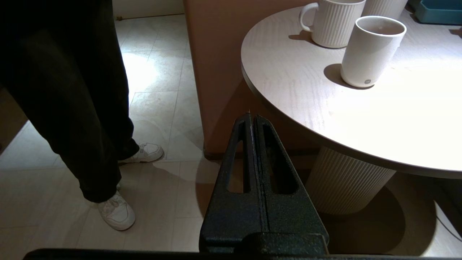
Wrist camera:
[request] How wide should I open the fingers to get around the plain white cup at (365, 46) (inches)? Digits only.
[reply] 2.8
